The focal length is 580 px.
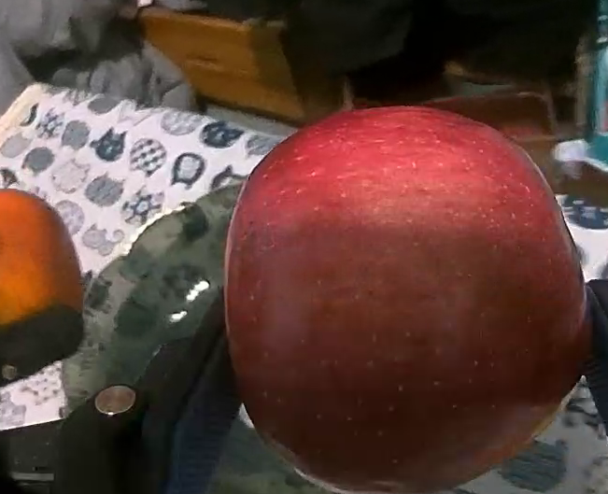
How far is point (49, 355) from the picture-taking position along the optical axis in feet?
0.593

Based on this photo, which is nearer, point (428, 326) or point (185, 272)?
point (428, 326)

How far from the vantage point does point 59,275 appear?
194 mm

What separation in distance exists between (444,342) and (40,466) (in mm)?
65

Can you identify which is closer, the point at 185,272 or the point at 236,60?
the point at 185,272

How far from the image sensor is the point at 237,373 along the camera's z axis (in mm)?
99

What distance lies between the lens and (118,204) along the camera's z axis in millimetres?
504

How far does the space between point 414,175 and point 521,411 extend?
0.043 metres

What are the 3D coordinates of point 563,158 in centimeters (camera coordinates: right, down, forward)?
(23.1, -7.6, 47.5)

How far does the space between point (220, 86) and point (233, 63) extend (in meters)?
0.075

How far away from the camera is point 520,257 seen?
8.6 cm

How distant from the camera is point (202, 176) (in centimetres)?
48.1

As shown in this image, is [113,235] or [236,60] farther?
[236,60]

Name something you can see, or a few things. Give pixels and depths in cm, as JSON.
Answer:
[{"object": "red apple", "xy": [401, 315], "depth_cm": 8.4}]

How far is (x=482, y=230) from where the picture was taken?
8.5 cm

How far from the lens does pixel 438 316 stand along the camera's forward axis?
0.083 m

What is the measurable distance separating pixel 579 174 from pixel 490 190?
442 mm

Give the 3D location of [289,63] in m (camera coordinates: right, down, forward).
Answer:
(-0.026, -0.281, 0.866)
